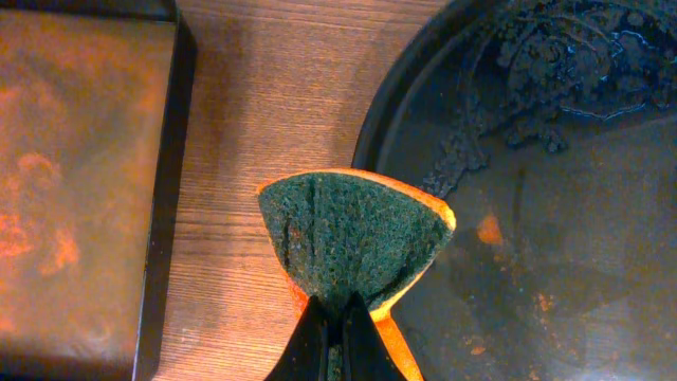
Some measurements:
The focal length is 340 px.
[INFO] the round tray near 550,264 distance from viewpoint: 23 cm
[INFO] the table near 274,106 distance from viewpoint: 24 cm
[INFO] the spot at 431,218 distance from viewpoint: 10 cm
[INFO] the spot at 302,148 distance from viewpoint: 24 cm
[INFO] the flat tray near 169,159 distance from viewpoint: 22 cm
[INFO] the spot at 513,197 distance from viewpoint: 23 cm
